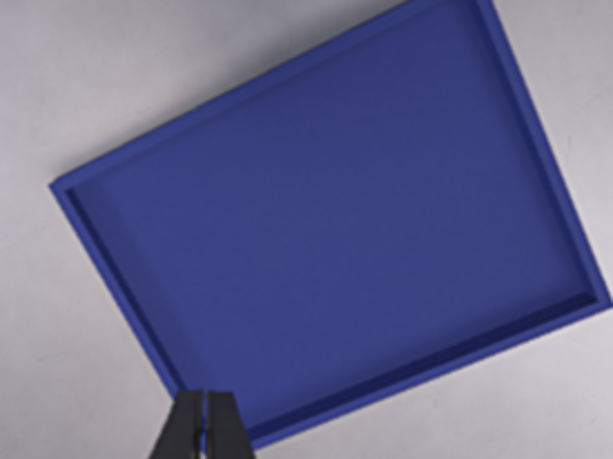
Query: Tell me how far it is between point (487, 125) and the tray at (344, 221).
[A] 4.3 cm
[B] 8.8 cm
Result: [B] 8.8 cm
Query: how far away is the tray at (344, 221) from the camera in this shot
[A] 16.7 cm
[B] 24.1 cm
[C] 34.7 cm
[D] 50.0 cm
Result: [C] 34.7 cm
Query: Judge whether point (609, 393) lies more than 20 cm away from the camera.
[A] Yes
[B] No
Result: [A] Yes
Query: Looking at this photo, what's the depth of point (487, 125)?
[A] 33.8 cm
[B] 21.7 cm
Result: [A] 33.8 cm
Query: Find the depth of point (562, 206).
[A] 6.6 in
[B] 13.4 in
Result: [B] 13.4 in
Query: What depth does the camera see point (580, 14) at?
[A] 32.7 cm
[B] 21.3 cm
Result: [A] 32.7 cm
